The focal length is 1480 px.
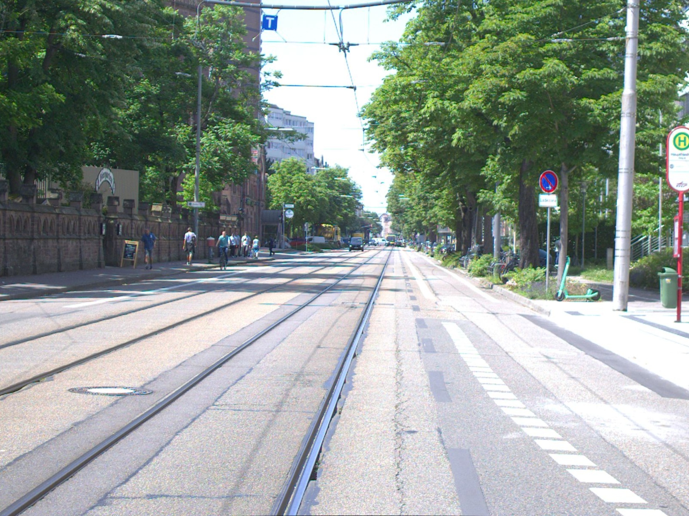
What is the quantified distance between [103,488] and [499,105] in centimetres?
3245

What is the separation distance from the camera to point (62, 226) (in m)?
49.9

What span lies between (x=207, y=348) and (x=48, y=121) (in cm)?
3222

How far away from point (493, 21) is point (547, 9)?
14.9 feet

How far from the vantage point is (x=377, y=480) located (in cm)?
937

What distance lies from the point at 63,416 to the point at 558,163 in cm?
3606

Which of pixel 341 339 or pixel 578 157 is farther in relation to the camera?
pixel 578 157

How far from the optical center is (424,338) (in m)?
23.1

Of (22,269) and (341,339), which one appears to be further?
(22,269)

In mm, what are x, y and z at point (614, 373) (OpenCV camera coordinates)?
(3346, 1421, 18284)

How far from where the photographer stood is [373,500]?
8785 mm

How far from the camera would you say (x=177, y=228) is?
74118 mm

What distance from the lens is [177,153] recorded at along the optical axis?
76.7 meters

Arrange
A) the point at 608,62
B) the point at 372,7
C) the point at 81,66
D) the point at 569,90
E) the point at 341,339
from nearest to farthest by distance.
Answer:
1. the point at 341,339
2. the point at 372,7
3. the point at 569,90
4. the point at 608,62
5. the point at 81,66

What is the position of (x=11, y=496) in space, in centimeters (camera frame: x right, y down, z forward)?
(-192, 136, 850)

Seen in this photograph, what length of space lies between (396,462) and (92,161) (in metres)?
54.9

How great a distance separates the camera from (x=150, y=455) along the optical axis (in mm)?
10237

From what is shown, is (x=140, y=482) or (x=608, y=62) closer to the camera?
(x=140, y=482)

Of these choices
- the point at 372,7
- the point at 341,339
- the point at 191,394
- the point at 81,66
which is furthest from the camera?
the point at 81,66

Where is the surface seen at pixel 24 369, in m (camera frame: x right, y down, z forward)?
(-3.54, 1.22, 16.33)

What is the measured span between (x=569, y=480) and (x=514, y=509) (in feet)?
4.15

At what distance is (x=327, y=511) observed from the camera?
326 inches

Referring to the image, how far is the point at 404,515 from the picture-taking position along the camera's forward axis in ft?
27.0
